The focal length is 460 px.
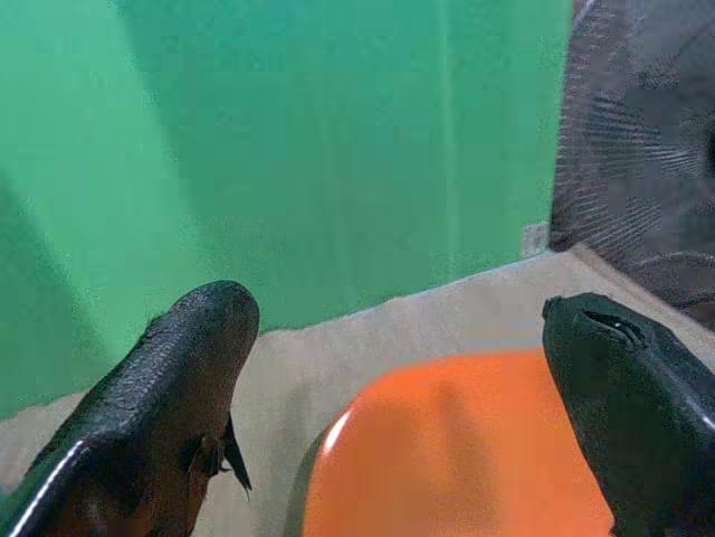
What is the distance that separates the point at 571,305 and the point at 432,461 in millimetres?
153

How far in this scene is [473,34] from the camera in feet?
0.850

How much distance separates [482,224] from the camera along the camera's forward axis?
0.331 meters

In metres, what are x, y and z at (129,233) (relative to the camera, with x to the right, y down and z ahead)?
(-0.132, -0.021, 0.257)

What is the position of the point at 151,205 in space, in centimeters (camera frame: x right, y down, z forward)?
(-11.7, -3.6, 25.3)

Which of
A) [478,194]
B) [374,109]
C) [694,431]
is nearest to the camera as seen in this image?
[694,431]

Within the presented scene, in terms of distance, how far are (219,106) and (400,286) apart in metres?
0.173

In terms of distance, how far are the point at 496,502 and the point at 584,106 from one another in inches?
16.39

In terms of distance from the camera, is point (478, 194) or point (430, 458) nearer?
point (430, 458)

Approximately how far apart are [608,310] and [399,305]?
0.249m

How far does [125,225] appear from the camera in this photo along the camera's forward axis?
25.4cm

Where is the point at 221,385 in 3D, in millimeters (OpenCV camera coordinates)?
(-25, 21, 81)

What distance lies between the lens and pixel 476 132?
0.292 metres

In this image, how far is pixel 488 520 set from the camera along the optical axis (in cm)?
19.3

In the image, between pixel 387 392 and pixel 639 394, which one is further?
pixel 387 392

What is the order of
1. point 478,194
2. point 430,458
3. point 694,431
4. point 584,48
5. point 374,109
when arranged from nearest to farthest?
point 694,431 < point 430,458 < point 374,109 < point 478,194 < point 584,48

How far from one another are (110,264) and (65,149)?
68 millimetres

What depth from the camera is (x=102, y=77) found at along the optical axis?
216 mm

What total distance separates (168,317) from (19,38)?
0.201 meters

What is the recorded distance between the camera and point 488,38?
263mm

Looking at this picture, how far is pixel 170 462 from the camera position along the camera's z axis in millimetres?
64

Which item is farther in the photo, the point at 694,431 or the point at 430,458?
the point at 430,458

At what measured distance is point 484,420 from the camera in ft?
0.763
